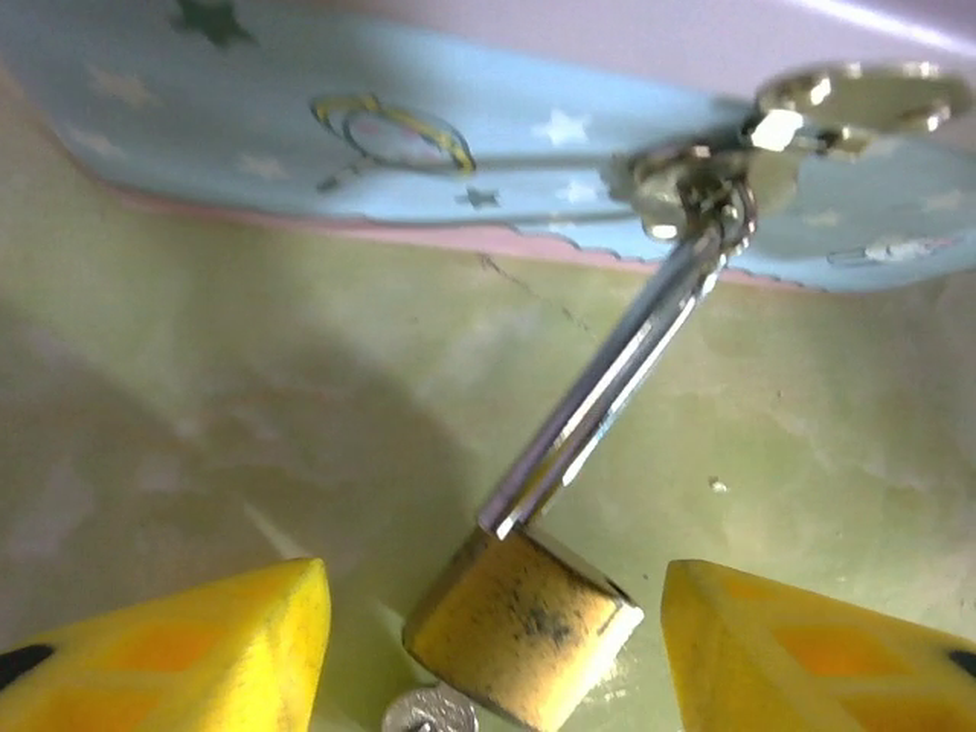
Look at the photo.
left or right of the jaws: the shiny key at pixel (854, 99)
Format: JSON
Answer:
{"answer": "right"}
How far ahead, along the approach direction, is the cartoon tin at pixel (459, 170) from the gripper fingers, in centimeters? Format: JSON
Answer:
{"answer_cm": 1.2}
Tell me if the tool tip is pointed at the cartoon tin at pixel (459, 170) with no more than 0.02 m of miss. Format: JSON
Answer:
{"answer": false}
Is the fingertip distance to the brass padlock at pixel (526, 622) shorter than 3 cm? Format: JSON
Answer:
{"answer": true}
